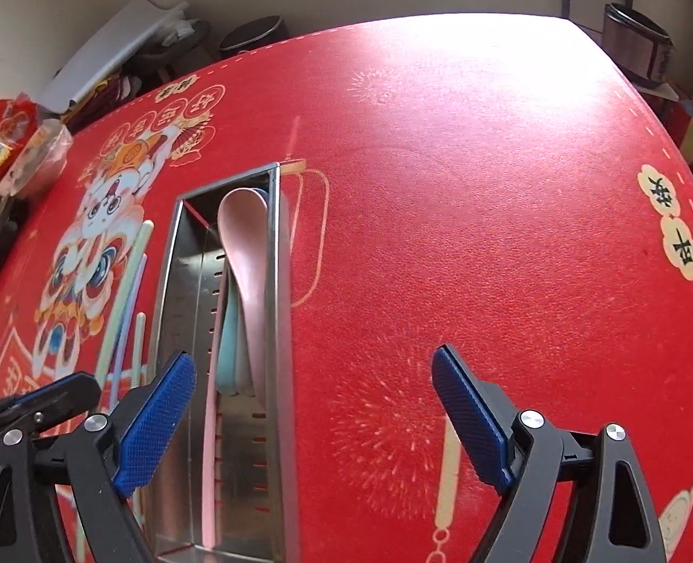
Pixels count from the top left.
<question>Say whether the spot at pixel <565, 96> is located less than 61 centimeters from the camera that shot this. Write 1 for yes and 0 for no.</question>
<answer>1</answer>
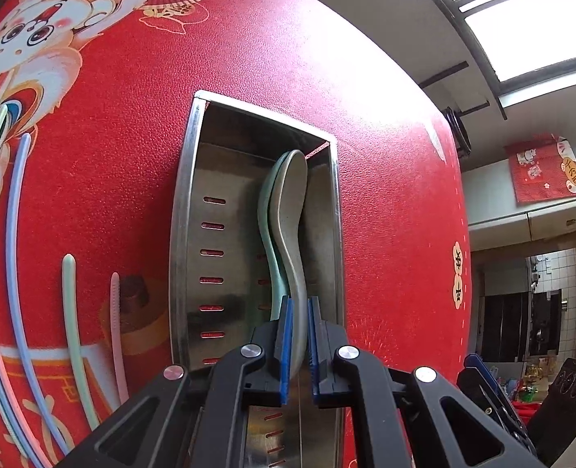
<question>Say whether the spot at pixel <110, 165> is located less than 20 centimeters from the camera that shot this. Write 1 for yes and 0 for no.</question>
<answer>1</answer>
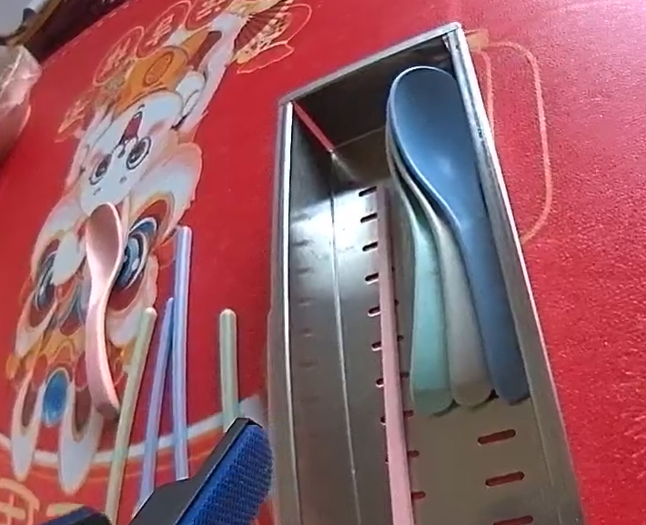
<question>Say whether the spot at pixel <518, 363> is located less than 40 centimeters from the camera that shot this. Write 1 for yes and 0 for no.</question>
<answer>1</answer>
